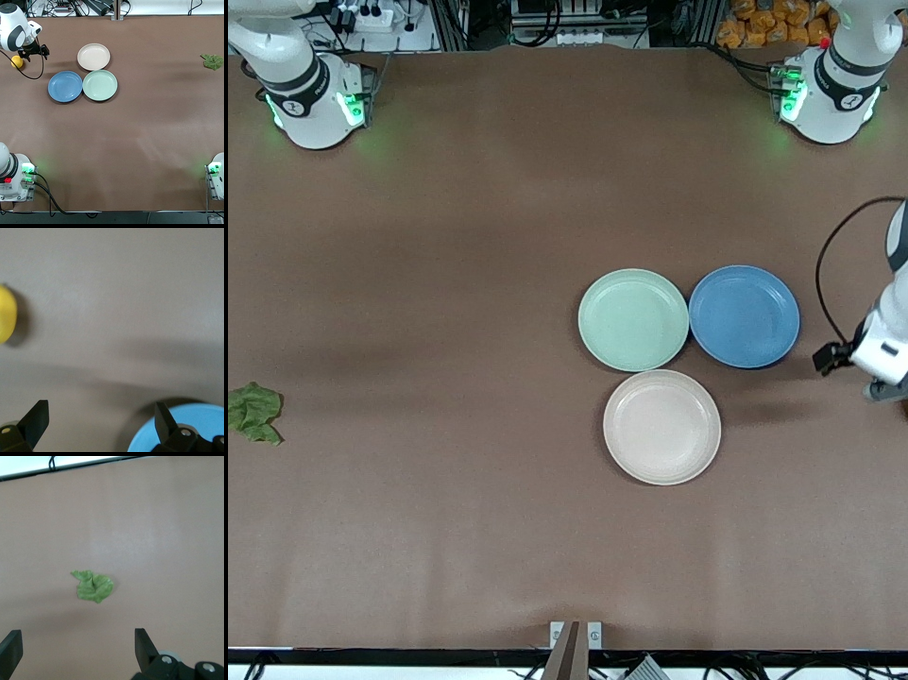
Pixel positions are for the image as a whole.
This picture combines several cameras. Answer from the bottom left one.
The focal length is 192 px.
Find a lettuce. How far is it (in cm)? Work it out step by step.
Pixel: (92, 586)
Edges: (86, 600), (93, 573)
Size in pixels = √((93 − 86)² + (600 − 573)²) = 28 px
Real size ≈ 8.5 cm
Depth = focal length × real size ÷ size in pixels = 192 × 8.5 ÷ 28 = 58.3 cm
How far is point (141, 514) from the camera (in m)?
0.598
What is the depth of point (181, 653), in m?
0.581
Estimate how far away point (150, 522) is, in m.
0.596
